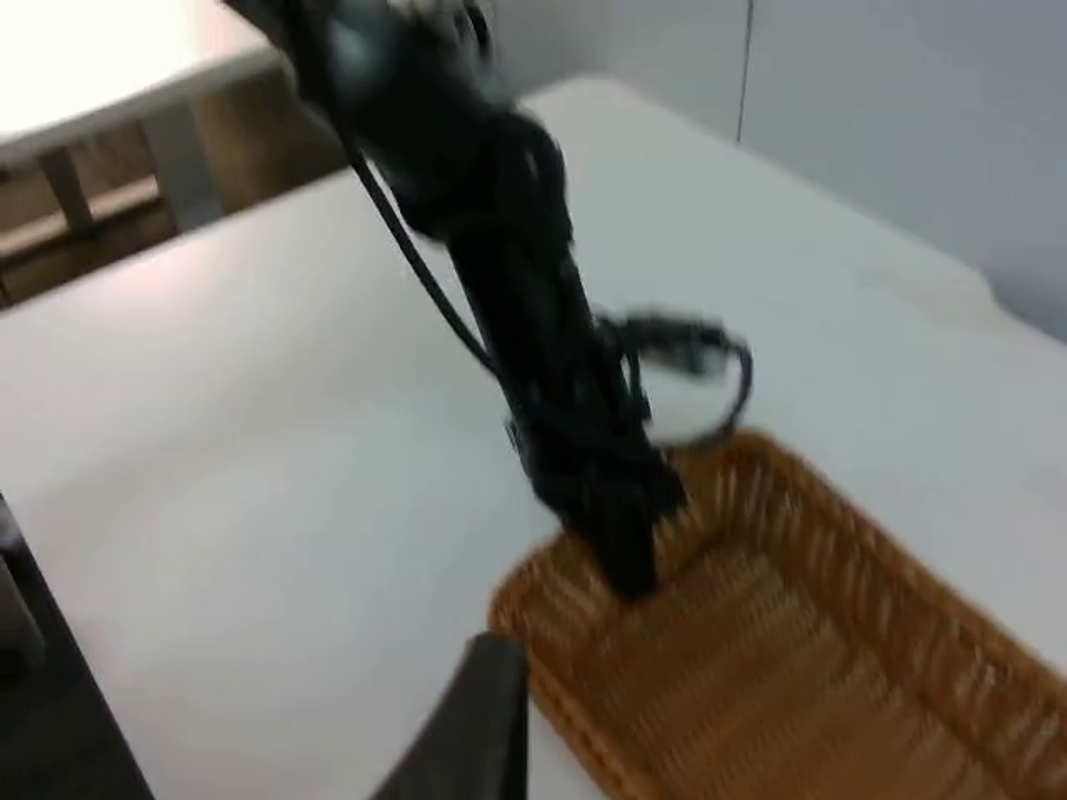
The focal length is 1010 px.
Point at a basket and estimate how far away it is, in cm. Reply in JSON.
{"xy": [784, 649], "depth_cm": 55.8}
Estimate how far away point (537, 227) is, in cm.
47.3
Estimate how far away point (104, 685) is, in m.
0.575
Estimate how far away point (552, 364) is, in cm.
49.7
